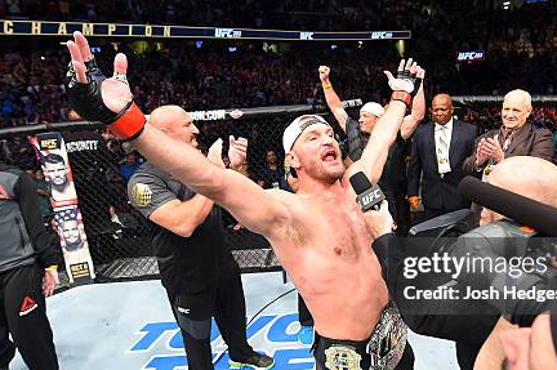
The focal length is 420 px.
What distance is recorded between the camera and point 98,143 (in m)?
4.48

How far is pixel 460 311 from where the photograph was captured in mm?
1153

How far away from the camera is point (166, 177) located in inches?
94.8

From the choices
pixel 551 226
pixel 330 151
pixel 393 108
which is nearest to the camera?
pixel 551 226

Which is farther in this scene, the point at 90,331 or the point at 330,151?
the point at 90,331

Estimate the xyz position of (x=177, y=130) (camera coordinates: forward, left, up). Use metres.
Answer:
(2.33, 0.53, 0.29)

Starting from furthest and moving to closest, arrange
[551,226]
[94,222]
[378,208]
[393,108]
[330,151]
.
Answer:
1. [94,222]
2. [393,108]
3. [330,151]
4. [378,208]
5. [551,226]

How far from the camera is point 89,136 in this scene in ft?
14.6

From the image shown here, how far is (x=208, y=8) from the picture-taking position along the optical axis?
55.1 feet

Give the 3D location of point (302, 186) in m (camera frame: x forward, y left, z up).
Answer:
(1.90, -0.11, -0.01)

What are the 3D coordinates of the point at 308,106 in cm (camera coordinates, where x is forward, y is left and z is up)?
(422, -31, 78)

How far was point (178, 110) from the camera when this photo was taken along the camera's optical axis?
7.72 ft

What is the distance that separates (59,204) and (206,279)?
7.54 feet

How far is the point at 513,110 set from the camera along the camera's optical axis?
2.73m

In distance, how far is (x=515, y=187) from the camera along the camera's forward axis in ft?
3.52

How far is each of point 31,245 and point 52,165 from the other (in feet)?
4.80

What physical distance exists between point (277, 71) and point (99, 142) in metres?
14.3

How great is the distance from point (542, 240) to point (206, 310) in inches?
82.4

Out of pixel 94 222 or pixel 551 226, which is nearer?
pixel 551 226

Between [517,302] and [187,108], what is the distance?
13.4 meters

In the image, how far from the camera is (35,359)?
9.05ft

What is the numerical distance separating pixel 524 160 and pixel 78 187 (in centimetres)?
446

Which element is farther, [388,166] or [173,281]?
[388,166]
